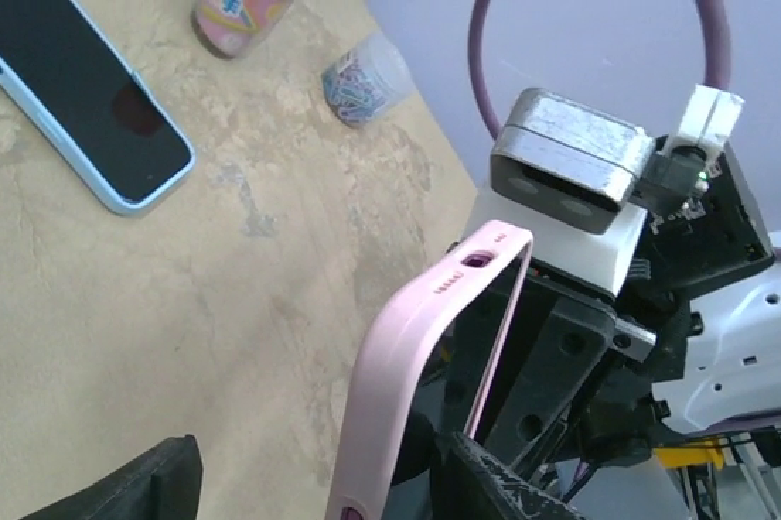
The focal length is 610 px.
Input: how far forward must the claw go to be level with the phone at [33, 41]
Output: About 240 millimetres.
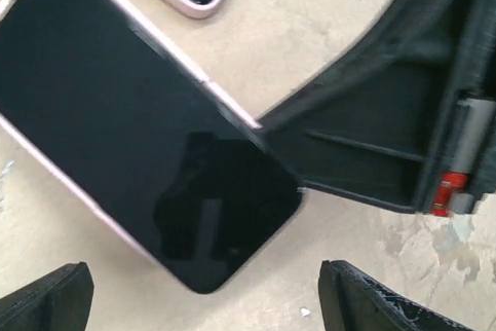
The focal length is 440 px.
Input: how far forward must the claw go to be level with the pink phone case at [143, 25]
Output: About 92 millimetres.
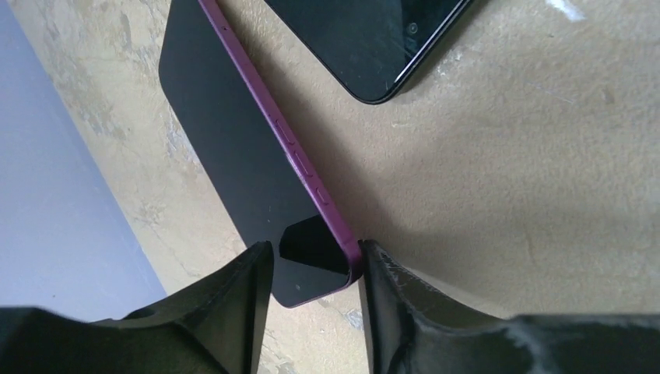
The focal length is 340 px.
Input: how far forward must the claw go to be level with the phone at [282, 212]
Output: About 13 millimetres.
